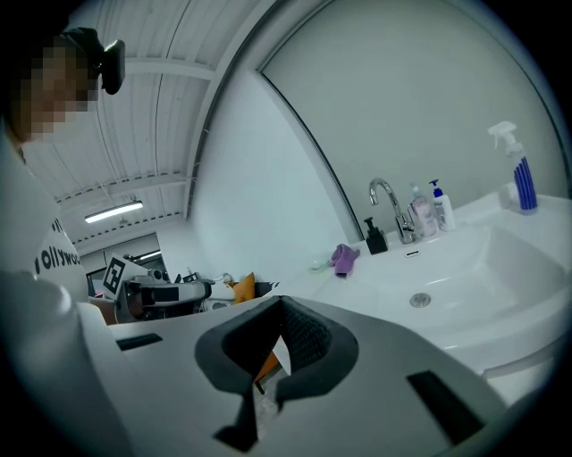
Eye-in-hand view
Prompt: Next: the surface at column 247, row 274 or the surface at column 223, row 277, which is closer to the camera?
Response: surface at column 247, row 274

Prompt: Range to the surface at column 183, row 203, in metres? Leave out the unit.
Response: 2.96

Prompt: From the camera's viewpoint, is the surface at column 160, row 217 closer in than the surface at column 339, row 257?
Response: no

Prompt: Relative to the camera, is the surface at column 385, row 149 nearer than the surface at column 244, row 184?
Response: yes

Prompt: In the actual world, the surface at column 160, row 217 is how far from the surface at column 385, row 149, in metres? Leave out the unit.
Response: 4.65

Prompt: Tell me how far it is between the surface at column 339, row 257 and the surface at column 183, row 203. (in metres) Leave out the unit.
Response: 3.74

